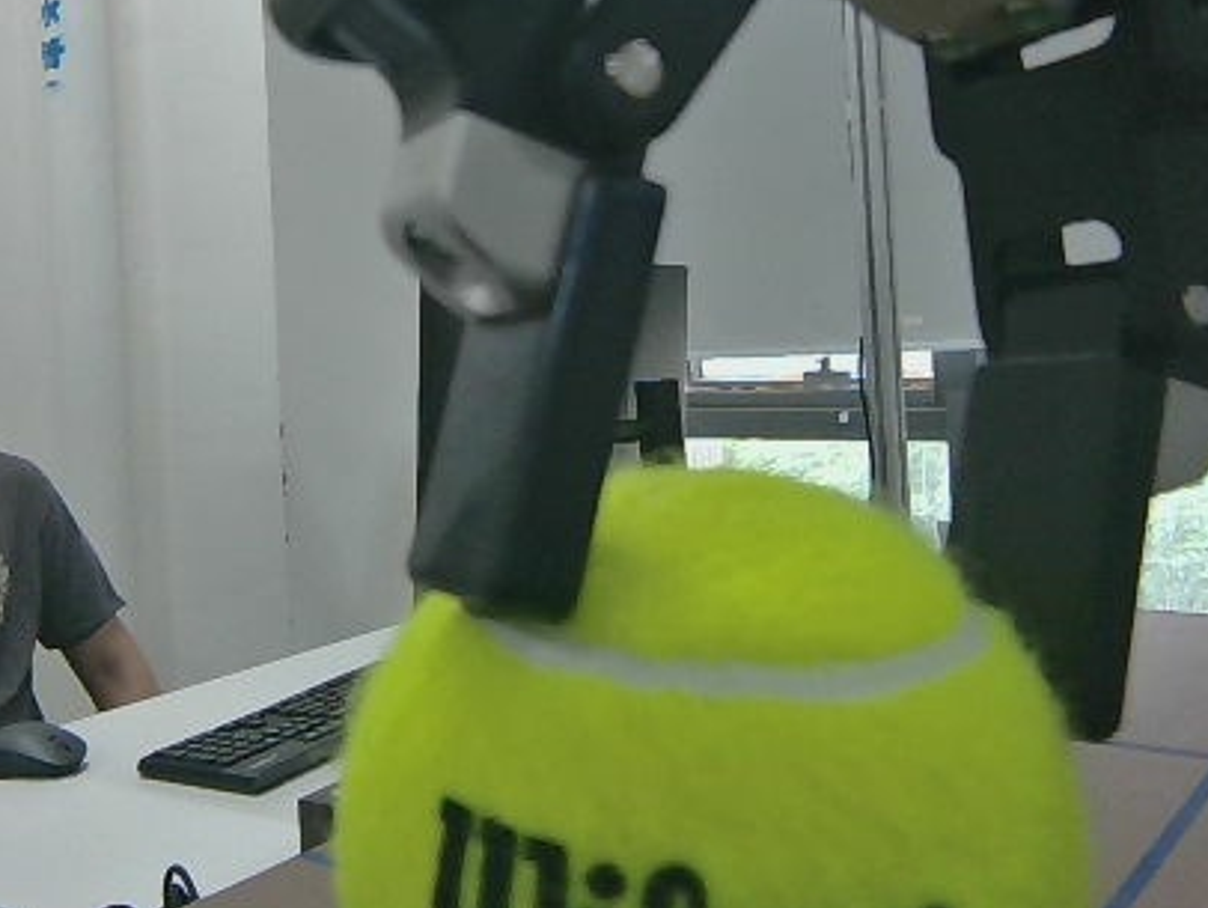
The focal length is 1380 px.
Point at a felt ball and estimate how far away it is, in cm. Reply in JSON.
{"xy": [766, 787], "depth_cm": 10.5}
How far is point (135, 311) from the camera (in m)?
2.51
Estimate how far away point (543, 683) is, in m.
0.11
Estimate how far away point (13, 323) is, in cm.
253.3
